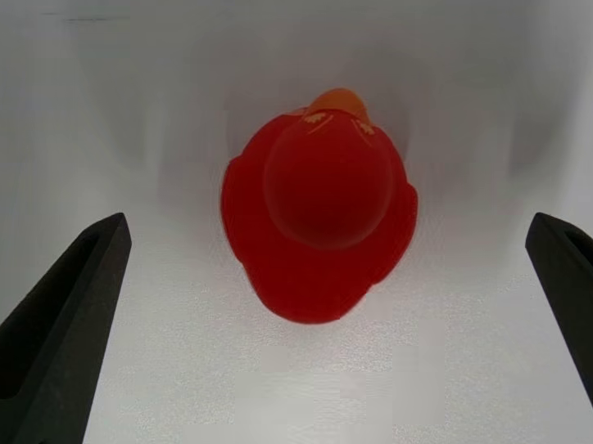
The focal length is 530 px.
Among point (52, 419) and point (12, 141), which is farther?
point (12, 141)

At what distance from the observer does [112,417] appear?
0.152 meters

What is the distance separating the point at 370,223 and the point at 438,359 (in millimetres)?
63

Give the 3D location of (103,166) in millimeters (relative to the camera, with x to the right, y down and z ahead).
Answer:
(-51, -14, 140)

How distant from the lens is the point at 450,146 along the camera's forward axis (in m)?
0.139

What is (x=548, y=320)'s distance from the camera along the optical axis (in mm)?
147

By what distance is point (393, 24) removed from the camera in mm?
134

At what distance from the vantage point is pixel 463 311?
5.76 inches

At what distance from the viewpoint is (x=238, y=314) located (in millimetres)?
146

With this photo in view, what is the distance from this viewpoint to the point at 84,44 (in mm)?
135

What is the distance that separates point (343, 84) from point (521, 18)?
0.153ft

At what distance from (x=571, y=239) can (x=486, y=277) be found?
0.042 m

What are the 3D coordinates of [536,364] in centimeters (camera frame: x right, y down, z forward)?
(6.9, 4.1, 14.9)

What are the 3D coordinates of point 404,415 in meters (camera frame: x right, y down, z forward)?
(0.032, 0.057, 0.152)

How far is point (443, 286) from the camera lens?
145mm

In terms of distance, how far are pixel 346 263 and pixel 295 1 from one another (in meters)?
0.066

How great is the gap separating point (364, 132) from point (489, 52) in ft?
0.176

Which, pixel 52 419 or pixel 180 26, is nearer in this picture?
pixel 52 419

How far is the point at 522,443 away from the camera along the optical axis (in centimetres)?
15.3

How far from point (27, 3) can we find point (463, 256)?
5.09 inches

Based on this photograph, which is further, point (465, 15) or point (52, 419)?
point (465, 15)
